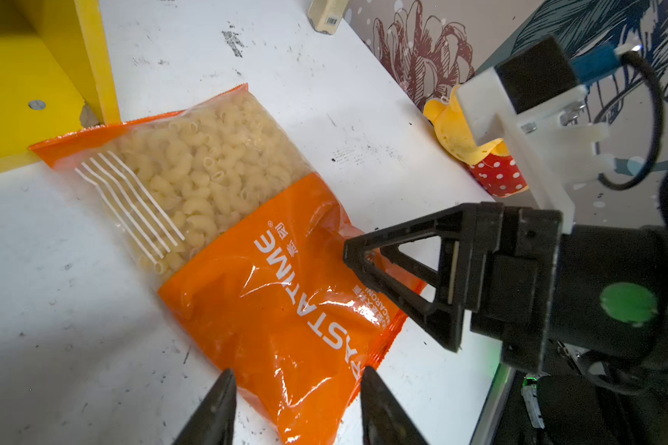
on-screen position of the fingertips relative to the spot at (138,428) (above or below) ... above
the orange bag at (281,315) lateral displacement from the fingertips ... 0.4 inches to the left
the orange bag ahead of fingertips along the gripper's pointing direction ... 2.9 inches
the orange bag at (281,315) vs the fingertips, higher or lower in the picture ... higher
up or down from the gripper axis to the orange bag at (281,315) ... down
